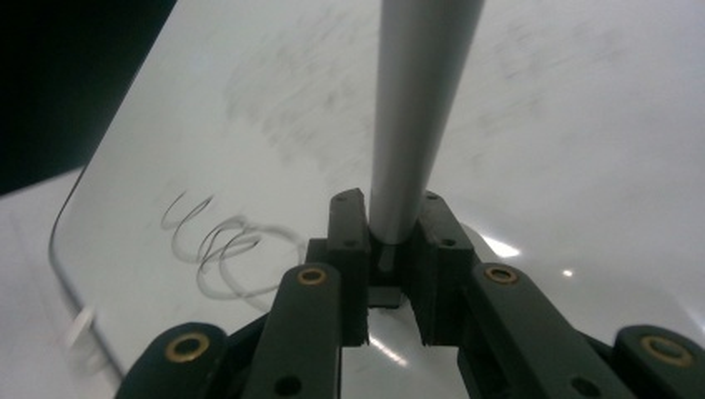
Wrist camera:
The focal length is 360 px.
Which of the spot at (685, 108) or the spot at (155, 286) is the shorter distance from the camera? Answer: the spot at (685, 108)
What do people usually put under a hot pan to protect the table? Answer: A trivet or heatproof mat.
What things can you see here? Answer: A dark gripper, a pale grey cylinder, a white board with scribbles, and a small white object at the left.
please estimate depth for the spot at (378, 344)
A rough figure will do. Answer: 11 centimetres
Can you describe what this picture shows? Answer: A dark gripper holds a pale grey cylinder over a shiny white board that has loopy scribbles and smudges on it.
In this image, which is closer: the spot at (100, 263) or the grey marker at (411, 125)? Answer: the grey marker at (411, 125)
